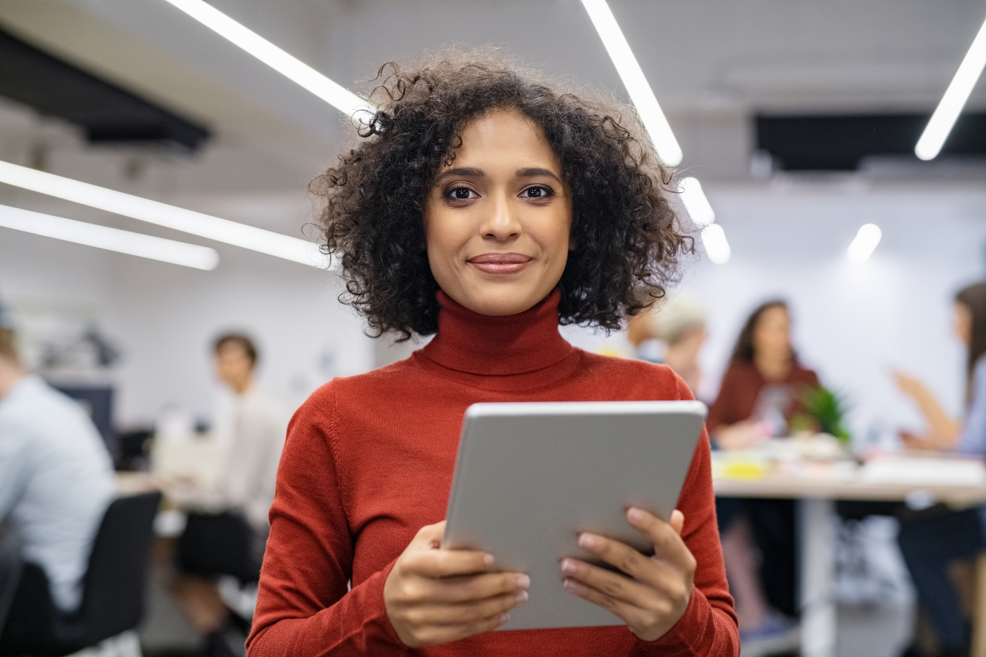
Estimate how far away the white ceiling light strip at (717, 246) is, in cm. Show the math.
Opposite edges: (708, 224), (723, 263)
Real span ~ 39.3 cm
Span in the image = sqrt((723 - 708)**2 + (263 - 224)**2) = 42 px
Focal length ~ 870 px
Depth = focal length * real span / span in the image = 870 * 39.3 / 42 = 814.1 cm
